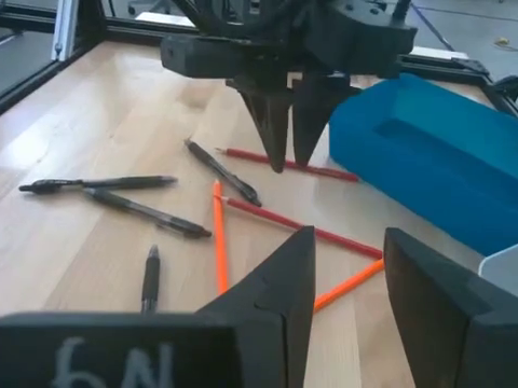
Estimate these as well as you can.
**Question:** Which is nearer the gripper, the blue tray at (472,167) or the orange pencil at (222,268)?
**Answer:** orange pencil

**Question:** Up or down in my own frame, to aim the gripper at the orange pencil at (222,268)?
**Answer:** Down.

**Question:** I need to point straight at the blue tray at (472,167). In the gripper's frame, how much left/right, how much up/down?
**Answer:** Right by 20.2 cm and down by 7.6 cm.

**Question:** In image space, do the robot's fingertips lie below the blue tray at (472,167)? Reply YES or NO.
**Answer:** YES.

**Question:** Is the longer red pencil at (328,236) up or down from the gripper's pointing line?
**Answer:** Down.

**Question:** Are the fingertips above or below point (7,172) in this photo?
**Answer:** Below.

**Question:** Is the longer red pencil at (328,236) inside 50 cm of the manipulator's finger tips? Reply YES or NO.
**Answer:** YES.

